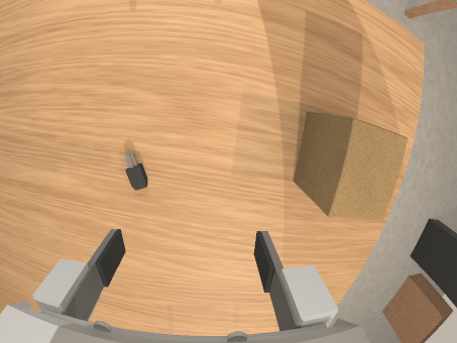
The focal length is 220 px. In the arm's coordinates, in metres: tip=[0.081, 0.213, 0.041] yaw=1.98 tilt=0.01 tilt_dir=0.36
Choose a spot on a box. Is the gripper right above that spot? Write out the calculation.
Box: at (348, 165)
Spot straight below the gripper: (198, 167)
Gap right in the picture ~ 0.113 m
Gap up in the picture ~ 0.027 m
Picture right, in the arm's axes = (cos(yaw), sin(yaw)) = (cos(1.98), sin(1.98)) = (-0.398, 0.917)
Picture up, in the arm's axes = (-sin(yaw), cos(yaw)) = (-0.917, -0.398)
Move = gap right * picture right + gap up * picture up = 0.113 * (-0.398, 0.917) + 0.027 * (-0.917, -0.398) = (-0.070, 0.093) m
New position = tip + move = (0.081, 0.213) + (-0.070, 0.093) = (0.011, 0.306) m
Distance to move = sqrt((-0.070)**2 + 0.093**2) = 0.116 m
Lined up (within 0.02 m)? 0.116 >= 0.02, so no
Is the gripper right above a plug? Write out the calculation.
Plug: at (135, 172)
Spot straight below the gripper: (198, 167)
Gap right in the picture ~ -0.064 m
Gap up in the picture ~ 0.000 m
Picture right, in the arm's axes = (cos(yaw), sin(yaw)) = (cos(1.98), sin(1.98)) = (-0.398, 0.917)
Picture up, in the arm's axes = (-sin(yaw), cos(yaw)) = (-0.917, -0.398)
Move = gap right * picture right + gap up * picture up = -0.064 * (-0.398, 0.917) + 0.000 * (-0.917, -0.398) = (0.025, -0.059) m
New position = tip + move = (0.081, 0.213) + (0.025, -0.059) = (0.106, 0.154) m
Distance to move = sqrt(0.025**2 + (-0.059)**2) = 0.064 m
Lined up (within 0.02 m)? 0.064 >= 0.02, so no
